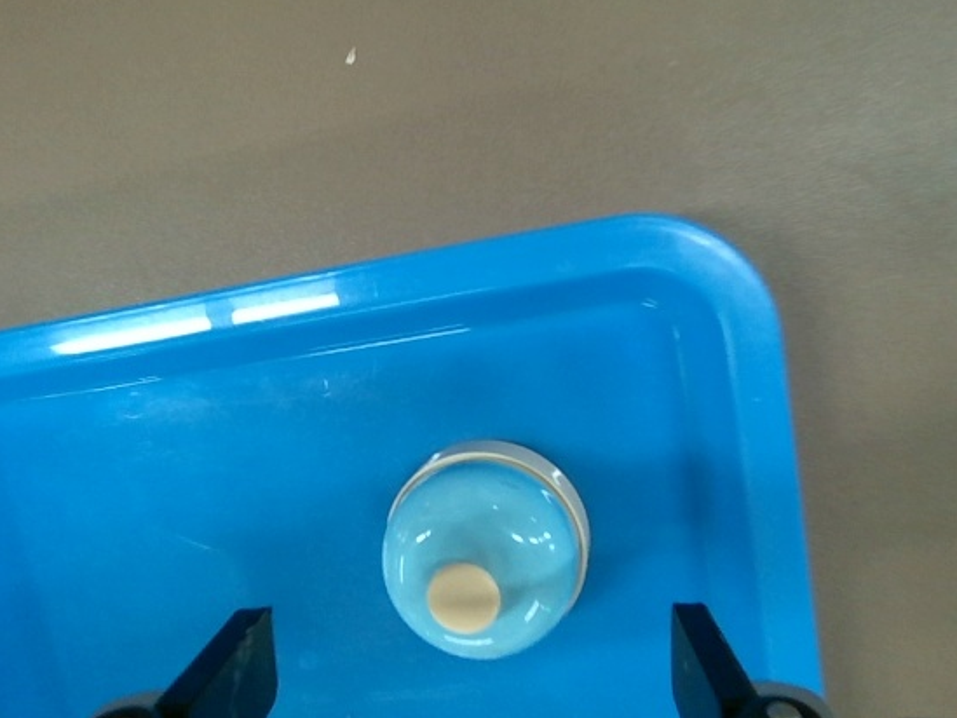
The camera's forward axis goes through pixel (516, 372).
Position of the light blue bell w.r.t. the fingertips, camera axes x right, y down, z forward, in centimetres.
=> [0.2, -1.1, 2.1]
